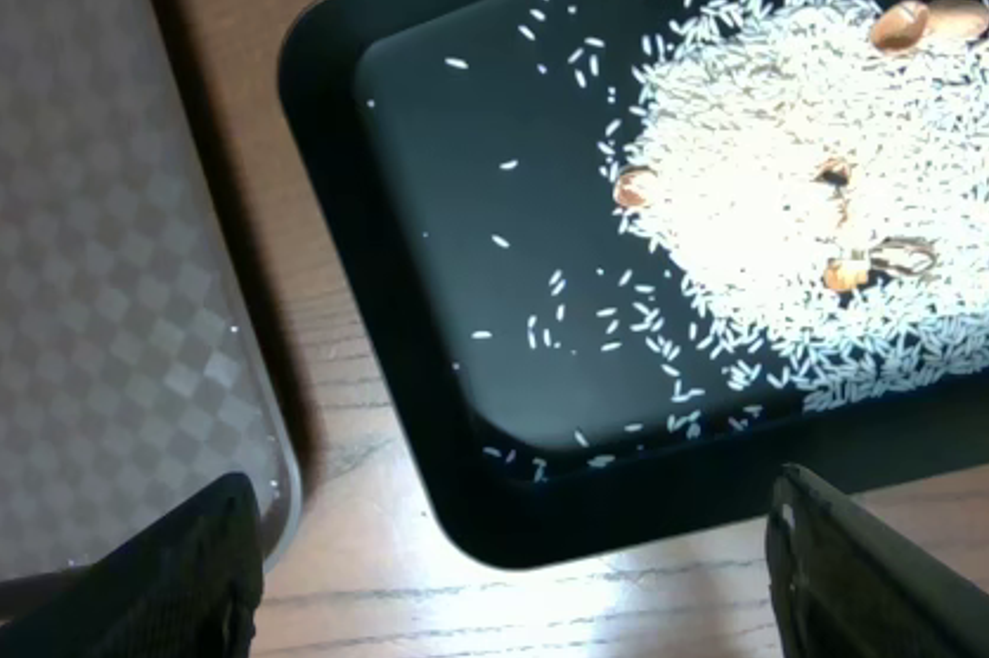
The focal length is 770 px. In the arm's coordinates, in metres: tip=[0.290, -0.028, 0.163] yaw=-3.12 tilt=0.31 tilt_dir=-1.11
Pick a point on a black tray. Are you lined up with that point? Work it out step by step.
Black tray: pixel (398, 166)
Spot straight below the gripper: (571, 286)
Offset right in the image ≈ -0.060 m
Offset up in the image ≈ 0.040 m
Image right, in the arm's axes = (cos(yaw), sin(yaw)) = (cos(-3.12), sin(-3.12)) = (-1.000, -0.022)
Image up, in the arm's axes = (-sin(yaw), cos(yaw)) = (0.022, -1.000)
Move = offset right × image right + offset up × image up = -0.060 × (-1.000, -0.022) + 0.040 × (0.022, -1.000) = (0.061, -0.039) m
Goal = tip + move = (0.290, -0.028) + (0.061, -0.039) = (0.351, -0.067) m
Length of the move = √(0.061² + (-0.039)²) = 0.072 m
Lined up (within 0.02 m)? 0.072 ≥ 0.02, so no
